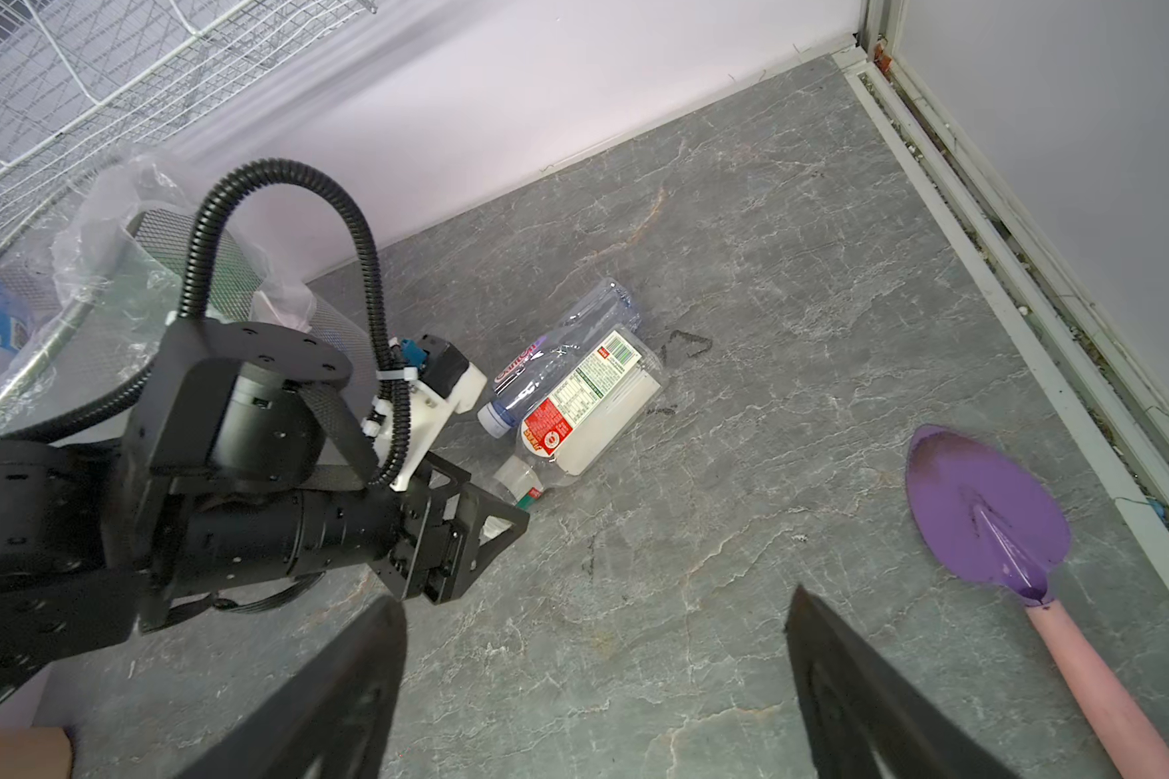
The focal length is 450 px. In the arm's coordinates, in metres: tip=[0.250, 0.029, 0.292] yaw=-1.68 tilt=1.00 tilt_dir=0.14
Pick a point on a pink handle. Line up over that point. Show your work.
Pink handle: pixel (1106, 693)
Going straight down, the gripper lands at: (731, 616)
Gap right in the image ≈ 0.187 m
Gap up in the image ≈ -0.035 m
Image right, in the arm's axes = (cos(yaw), sin(yaw)) = (cos(-1.68), sin(-1.68)) = (-0.109, -0.994)
Image up, in the arm's axes = (-sin(yaw), cos(yaw)) = (0.994, -0.109)
Move = gap right · image right + gap up · image up = 0.187 · (-0.109, -0.994) + (-0.035) · (0.994, -0.109) = (-0.055, -0.182) m
Goal = tip + move = (0.250, 0.029) + (-0.055, -0.182) = (0.195, -0.153) m
Distance to move = √((-0.055)² + (-0.182)²) = 0.190 m
Lined up before moving (within 0.02 m)? 0.190 ≥ 0.02, so no
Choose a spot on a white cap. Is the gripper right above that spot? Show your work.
White cap: pixel (494, 422)
Going straight down, the gripper lands at: (731, 616)
Gap right in the image ≈ -0.193 m
Gap up in the image ≈ 0.155 m
Image right, in the arm's axes = (cos(yaw), sin(yaw)) = (cos(-1.68), sin(-1.68)) = (-0.109, -0.994)
Image up, in the arm's axes = (-sin(yaw), cos(yaw)) = (0.994, -0.109)
Move = gap right · image right + gap up · image up = -0.193 · (-0.109, -0.994) + 0.155 · (0.994, -0.109) = (0.175, 0.175) m
Goal = tip + move = (0.250, 0.029) + (0.175, 0.175) = (0.425, 0.204) m
Distance to move = √(0.175² + 0.175²) = 0.247 m
Lined up (within 0.02 m)? 0.247 ≥ 0.02, so no
